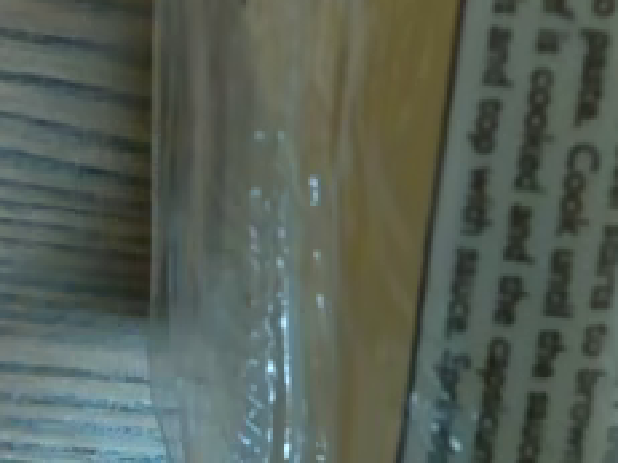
The picture puts the spot at (78, 293) at a depth of 12.3 centimeters.
Relative to the camera, the spot at (105, 215) sits at a depth of 12.1 centimeters.
The actual distance between the spot at (105, 215) and the spot at (73, 234) is close to 0.5 centimeters.
Measured from the camera, the spot at (38, 260) is 12.2 centimeters away.
From the lens, the spot at (159, 450) is about 12.8 centimeters away.
The range from the camera to the spot at (73, 234) is 12.1 centimeters.
Looking through the camera, the spot at (111, 432) is about 12.7 centimeters away.
Seen from the camera, the spot at (38, 285) lies at a depth of 12.2 centimeters.
